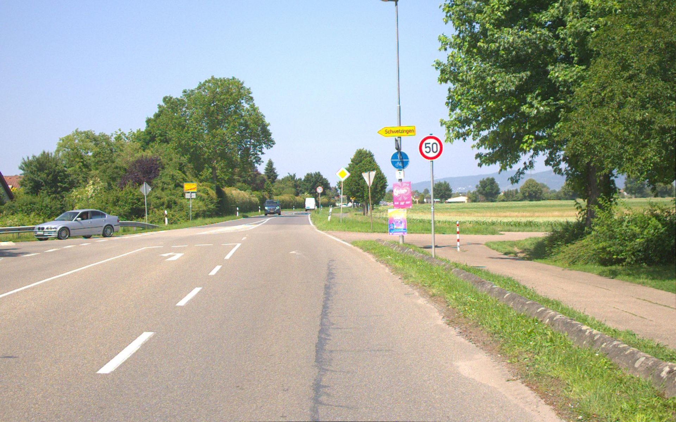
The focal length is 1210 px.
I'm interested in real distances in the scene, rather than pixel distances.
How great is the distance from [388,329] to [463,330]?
0.82 m

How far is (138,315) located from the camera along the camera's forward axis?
47.6 ft

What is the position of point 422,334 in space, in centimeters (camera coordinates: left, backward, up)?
(-93, -1286, -135)

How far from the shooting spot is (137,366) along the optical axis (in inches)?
406

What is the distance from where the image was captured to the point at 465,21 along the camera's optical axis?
108ft

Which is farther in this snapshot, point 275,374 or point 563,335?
point 563,335

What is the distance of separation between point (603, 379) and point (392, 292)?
9275 mm

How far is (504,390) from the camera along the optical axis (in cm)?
928

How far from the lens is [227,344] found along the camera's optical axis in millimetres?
11884

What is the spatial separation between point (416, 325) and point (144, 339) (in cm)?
322

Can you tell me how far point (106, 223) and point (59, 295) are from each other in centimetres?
4088

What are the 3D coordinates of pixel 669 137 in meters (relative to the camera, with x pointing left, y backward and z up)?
(-5.98, -21.63, 1.23)

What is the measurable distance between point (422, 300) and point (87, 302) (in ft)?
15.2

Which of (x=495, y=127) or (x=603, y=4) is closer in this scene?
(x=603, y=4)

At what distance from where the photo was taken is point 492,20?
3202 centimetres

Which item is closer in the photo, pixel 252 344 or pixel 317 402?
pixel 317 402

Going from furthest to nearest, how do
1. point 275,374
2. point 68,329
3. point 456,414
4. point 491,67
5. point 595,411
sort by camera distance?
point 491,67 → point 68,329 → point 275,374 → point 456,414 → point 595,411

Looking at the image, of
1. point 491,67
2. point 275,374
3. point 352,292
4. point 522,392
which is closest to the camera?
point 522,392

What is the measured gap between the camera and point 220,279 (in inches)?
804

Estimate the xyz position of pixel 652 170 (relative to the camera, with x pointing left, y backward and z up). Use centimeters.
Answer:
(-582, -2219, 66)

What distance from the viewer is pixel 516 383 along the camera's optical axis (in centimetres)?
957

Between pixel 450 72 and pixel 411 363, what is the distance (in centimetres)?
2260

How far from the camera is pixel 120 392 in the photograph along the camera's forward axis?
29.8 feet
